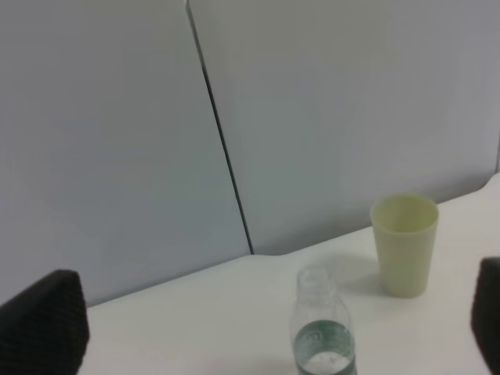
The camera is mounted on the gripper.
Give your best guess for how wide the cup is. Answer: 0.054 m
real length of the cup? Answer: 0.108 m
Which would the camera see as farther away: the bottle or the cup? Answer: the cup
